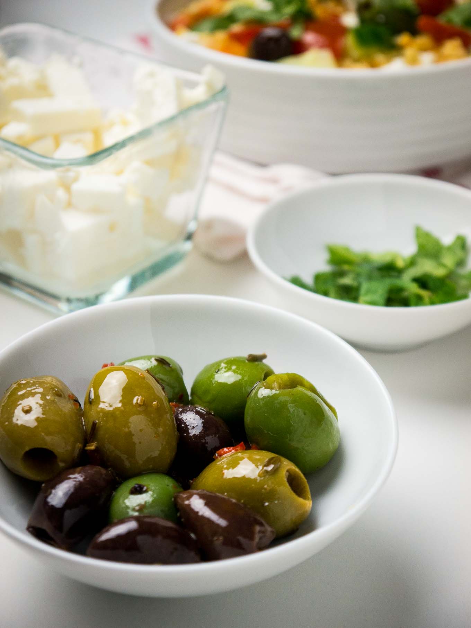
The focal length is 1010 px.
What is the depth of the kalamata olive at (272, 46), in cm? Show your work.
Edges: (249, 48), (295, 47)
True span ≈ 2.5 cm
Apparent span = √((295 - 249)² + (48 - 47)²) = 46 px
Distance from the camera = focal length · true span / apparent span = 1010 · 2.5 / 46 = 54.9 cm
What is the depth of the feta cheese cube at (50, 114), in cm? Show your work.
Edges: (10, 118), (101, 112)
True span ≈ 3.6 cm
Apparent span = √((101 - 10)² + (118 - 112)²) = 91 px
Distance from the camera = focal length · true span / apparent span = 1010 · 3.6 / 91 = 40.0 cm
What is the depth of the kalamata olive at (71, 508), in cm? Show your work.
Edges: (89, 464), (59, 548)
True span ≈ 2.2 cm
Apparent span = √((89 - 59)² + (548 - 464)²) = 89 px
Distance from the camera = focal length · true span / apparent span = 1010 · 2.2 / 89 = 25.0 cm
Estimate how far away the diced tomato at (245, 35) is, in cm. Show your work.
Edges: (256, 24), (241, 44)
True span ≈ 1.4 cm
Apparent span = √((256 - 241)² + (44 - 24)²) = 25 px
Distance from the camera = focal length · true span / apparent span = 1010 · 1.4 / 25 = 56.6 cm
